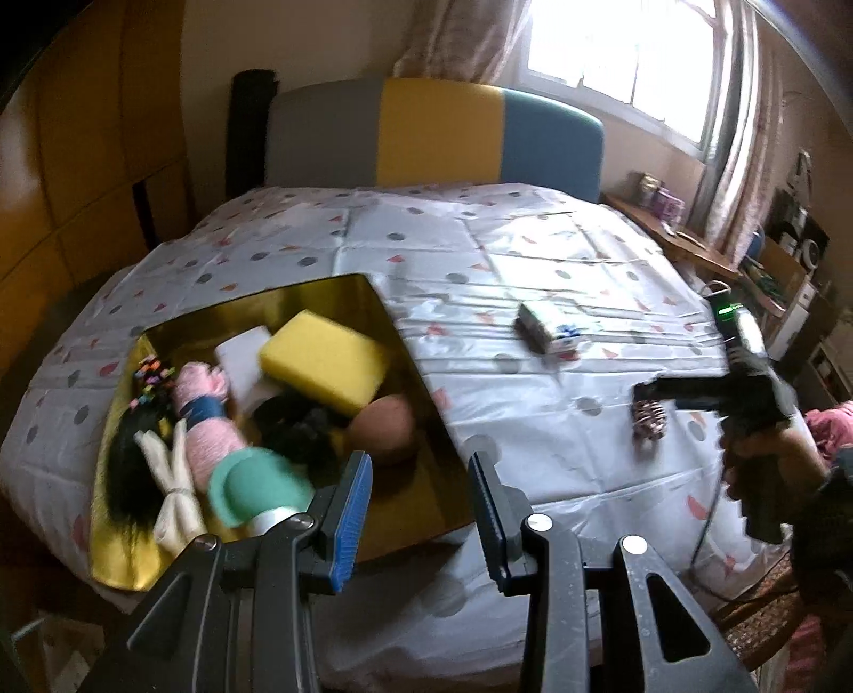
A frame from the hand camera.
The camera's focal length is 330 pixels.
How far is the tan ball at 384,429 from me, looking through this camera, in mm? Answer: 214 mm.
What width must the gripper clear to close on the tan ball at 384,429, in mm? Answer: 52 mm.
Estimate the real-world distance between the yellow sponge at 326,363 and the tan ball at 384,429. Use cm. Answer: 7.6 cm.
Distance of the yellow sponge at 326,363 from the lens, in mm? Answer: 249 mm.
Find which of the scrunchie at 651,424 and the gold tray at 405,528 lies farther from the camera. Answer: The scrunchie.
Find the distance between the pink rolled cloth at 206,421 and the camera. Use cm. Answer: 21.1 cm.
